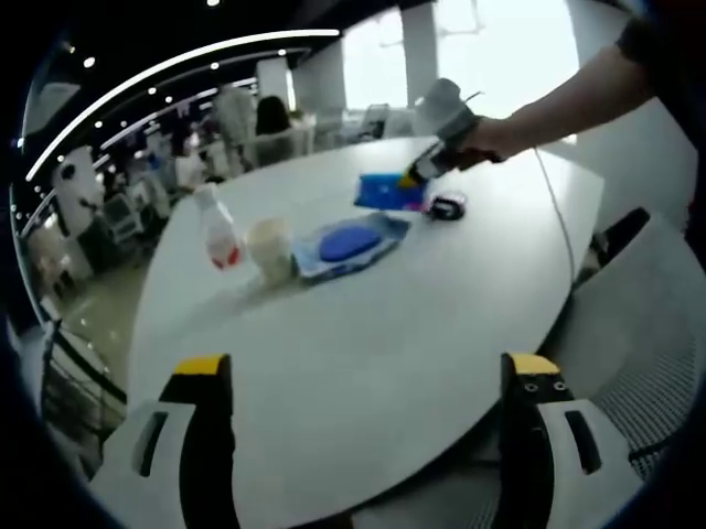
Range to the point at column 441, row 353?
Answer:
23.5 cm
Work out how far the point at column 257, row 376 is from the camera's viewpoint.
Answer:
22.3 cm
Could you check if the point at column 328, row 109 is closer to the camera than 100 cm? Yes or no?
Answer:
no
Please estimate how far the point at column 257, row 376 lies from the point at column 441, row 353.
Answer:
20.9 cm
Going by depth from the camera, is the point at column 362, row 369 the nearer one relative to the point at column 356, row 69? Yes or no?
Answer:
yes
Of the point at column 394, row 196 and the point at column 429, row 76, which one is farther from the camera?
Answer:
the point at column 429, row 76
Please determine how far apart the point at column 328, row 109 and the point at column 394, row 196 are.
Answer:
320.4 cm
